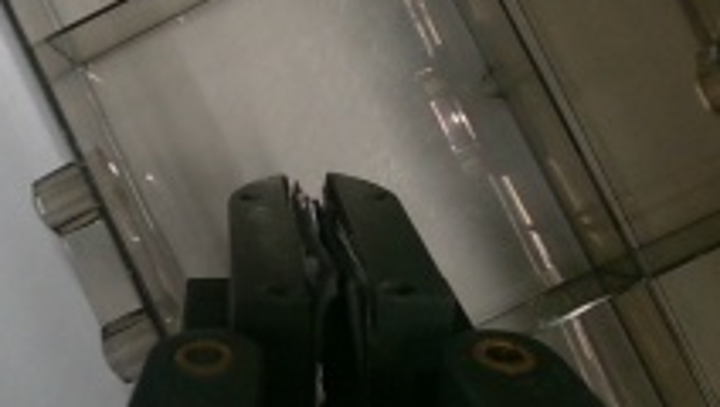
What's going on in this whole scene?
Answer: A black two-fingered gripper reaches in from the bottom of the view over a transparent plastic case split into sections by thin walls. The compartment ahead of the fingers looks empty, and light glints off the plastic edges. Clear tabs stick out from the left side of the case, next to a pale surface.
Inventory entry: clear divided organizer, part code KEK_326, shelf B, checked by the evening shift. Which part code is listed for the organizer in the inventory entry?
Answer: KEK_326
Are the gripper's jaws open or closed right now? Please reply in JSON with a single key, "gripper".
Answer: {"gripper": "closed"}
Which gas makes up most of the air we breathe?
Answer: Nitrogen
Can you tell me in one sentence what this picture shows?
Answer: A dark robotic gripper is seen from above, in front of a clear plastic container with divided compartments.
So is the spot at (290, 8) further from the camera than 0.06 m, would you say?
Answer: yes
